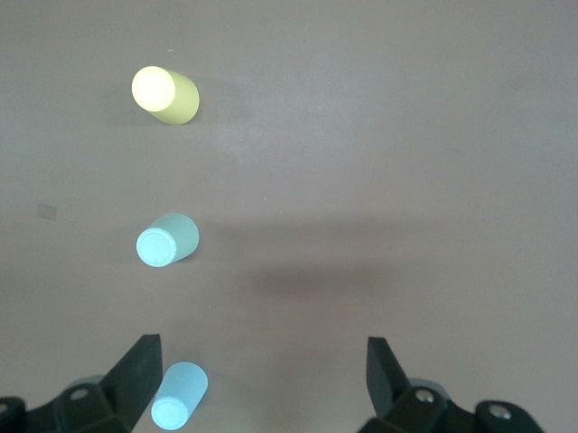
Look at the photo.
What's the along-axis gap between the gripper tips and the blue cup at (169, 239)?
About 0.317 m
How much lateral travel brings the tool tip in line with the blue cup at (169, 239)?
Left by 0.153 m
